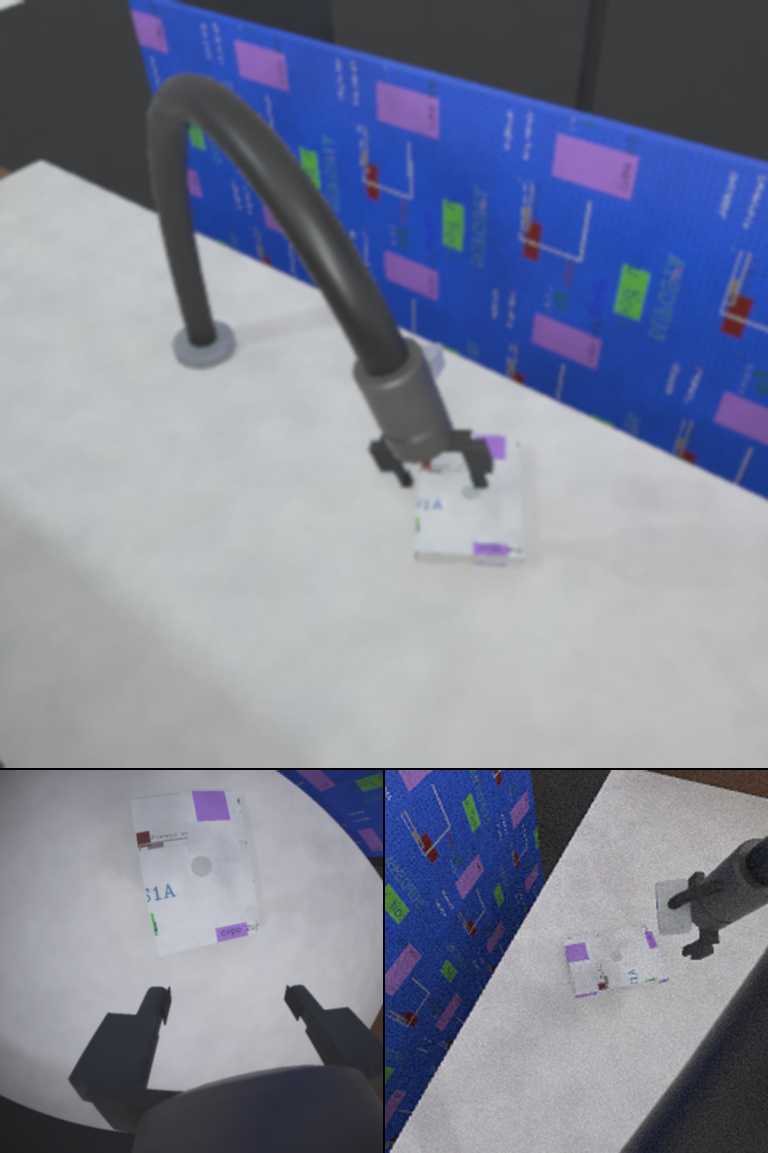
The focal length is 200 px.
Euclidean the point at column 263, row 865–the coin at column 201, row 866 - 4 in
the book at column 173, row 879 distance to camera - 8 in
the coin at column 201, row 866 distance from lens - 8 in
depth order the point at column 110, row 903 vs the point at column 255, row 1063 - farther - The point at column 255, row 1063
